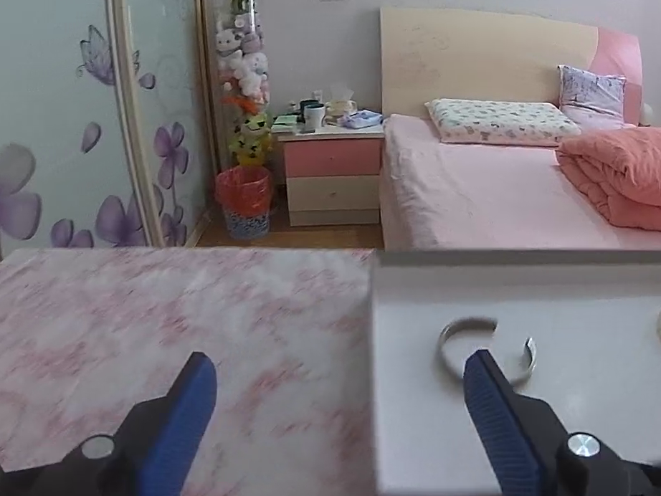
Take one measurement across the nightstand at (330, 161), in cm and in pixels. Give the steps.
Physical size ≈ 46.1 cm
Edges: (329, 125), (332, 224)
Size in the image = √((332 - 329)² + (224 - 125)²) = 99 px
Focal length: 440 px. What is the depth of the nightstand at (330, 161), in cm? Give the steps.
Depth = focal length · physical size / size in the image = 440 · 46.1 / 99 = 204.9 cm
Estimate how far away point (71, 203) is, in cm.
105.2
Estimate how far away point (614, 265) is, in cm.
32.9
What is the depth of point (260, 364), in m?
0.277
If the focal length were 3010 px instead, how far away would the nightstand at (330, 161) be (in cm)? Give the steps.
Depth = focal length · physical size / size in the image = 3010 · 46.1 / 99 = 1401.6 cm
